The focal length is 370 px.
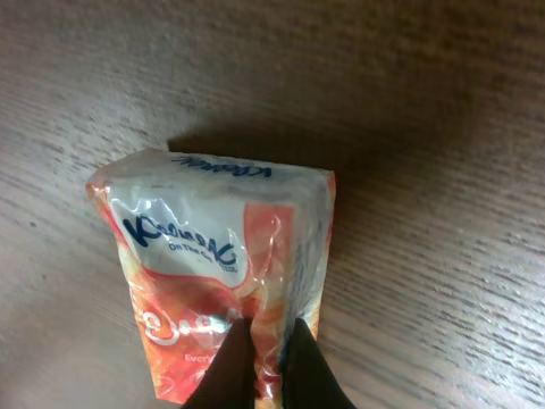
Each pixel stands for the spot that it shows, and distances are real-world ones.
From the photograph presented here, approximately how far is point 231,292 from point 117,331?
10.1 cm

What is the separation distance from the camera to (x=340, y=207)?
0.286 ft

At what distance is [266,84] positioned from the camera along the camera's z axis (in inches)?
3.21

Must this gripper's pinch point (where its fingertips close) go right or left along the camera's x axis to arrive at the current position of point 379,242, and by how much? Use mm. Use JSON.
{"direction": "right", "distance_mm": 27}

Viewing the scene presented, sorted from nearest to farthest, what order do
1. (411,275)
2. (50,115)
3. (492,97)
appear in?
(492,97) < (411,275) < (50,115)

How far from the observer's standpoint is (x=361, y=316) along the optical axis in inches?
3.88

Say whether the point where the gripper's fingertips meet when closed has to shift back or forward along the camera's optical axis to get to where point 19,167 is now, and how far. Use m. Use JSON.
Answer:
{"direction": "forward", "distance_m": 0.039}

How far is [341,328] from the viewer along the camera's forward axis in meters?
0.104

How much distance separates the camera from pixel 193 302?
3.41 inches

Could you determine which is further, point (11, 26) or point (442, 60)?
point (11, 26)

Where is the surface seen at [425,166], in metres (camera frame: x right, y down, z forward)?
(0.031, -0.008, 0.075)

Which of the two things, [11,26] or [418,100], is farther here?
[11,26]

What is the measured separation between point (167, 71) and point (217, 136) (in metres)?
0.020

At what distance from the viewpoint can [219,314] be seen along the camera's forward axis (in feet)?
0.280

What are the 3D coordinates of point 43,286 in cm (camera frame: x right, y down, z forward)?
(-10.5, 3.8, 16.7)

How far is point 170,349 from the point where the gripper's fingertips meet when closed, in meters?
0.026

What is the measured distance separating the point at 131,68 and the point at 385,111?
6.5 cm

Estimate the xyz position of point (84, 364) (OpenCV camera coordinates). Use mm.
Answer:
(-96, 81, 186)

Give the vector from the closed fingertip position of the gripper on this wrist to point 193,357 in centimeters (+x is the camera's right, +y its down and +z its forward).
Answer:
(-1.9, 0.5, 0.1)

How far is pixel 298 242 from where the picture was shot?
0.072 metres

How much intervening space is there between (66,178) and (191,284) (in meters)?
0.072

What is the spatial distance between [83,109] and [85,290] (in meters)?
0.082

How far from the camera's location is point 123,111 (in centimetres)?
10.2

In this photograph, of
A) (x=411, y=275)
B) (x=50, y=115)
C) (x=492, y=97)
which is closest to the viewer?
(x=492, y=97)

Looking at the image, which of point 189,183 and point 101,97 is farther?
point 101,97

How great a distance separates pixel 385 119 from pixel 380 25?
0.018 metres

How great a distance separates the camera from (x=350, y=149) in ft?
0.263
